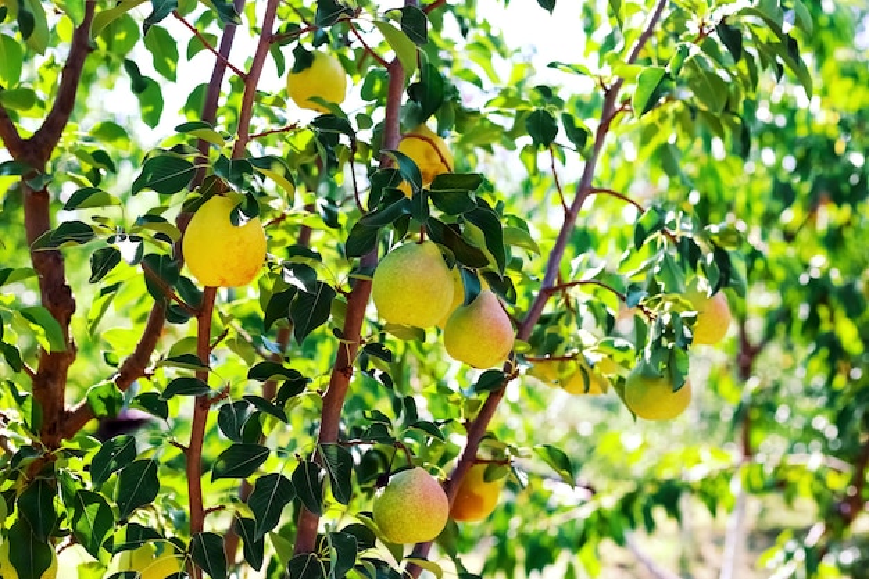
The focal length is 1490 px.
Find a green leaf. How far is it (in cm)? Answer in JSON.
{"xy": [92, 521], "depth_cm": 141.5}
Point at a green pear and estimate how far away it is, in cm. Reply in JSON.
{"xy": [412, 285], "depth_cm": 131.7}
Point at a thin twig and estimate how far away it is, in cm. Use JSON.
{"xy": [210, 46], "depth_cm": 138.7}
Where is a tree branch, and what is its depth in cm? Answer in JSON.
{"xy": [353, 315], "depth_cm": 146.2}
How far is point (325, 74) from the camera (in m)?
1.60
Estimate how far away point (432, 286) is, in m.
1.33
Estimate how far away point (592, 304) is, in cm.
179.7
